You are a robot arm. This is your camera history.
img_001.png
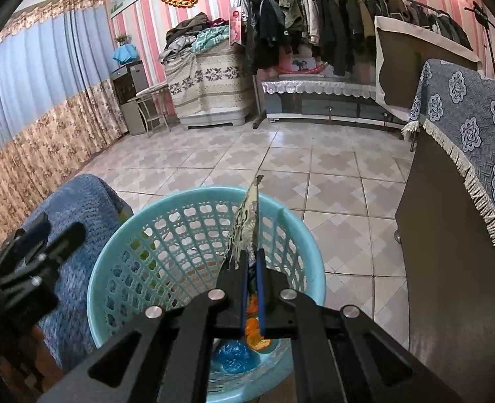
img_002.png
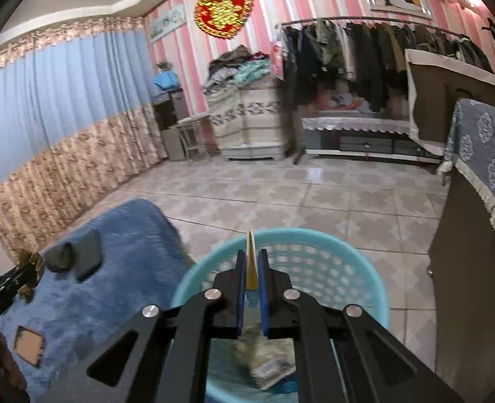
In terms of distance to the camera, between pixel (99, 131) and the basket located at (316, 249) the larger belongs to pixel (99, 131).
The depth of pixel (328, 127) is 165 cm.
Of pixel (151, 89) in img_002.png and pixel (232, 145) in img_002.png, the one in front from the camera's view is pixel (232, 145) in img_002.png.
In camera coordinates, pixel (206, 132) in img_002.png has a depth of 257 cm.
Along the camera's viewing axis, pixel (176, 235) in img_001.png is 29 cm out.
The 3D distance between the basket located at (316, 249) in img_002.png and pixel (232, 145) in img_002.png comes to 196 cm.
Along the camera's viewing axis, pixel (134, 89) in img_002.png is 228 cm out.
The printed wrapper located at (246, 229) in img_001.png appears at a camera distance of 14 cm.
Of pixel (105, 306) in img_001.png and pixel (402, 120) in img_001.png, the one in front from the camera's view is pixel (105, 306) in img_001.png.
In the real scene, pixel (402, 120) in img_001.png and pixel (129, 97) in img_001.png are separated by 324 cm, point to point.
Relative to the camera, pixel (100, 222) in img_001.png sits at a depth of 32 cm.
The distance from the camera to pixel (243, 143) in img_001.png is 154 cm.
